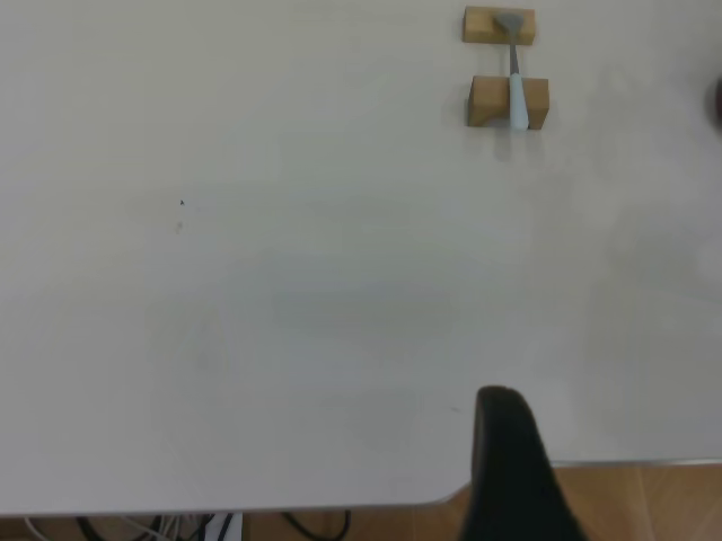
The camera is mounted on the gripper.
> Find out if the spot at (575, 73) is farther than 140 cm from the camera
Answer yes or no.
No.
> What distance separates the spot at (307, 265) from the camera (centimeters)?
53.2 cm.
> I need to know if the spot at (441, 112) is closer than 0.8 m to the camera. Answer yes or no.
Yes.
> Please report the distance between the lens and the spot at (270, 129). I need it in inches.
23.1 in.
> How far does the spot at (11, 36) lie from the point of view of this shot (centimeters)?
62.9 cm.
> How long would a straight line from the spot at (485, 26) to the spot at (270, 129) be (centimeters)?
21.4 cm.
